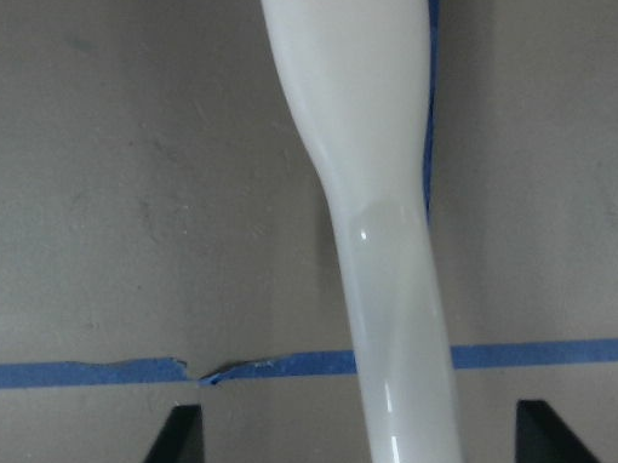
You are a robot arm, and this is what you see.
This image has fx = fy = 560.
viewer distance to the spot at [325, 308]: 8 in
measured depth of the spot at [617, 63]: 7 in
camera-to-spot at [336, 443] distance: 9 in
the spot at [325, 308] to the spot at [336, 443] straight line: 2 in
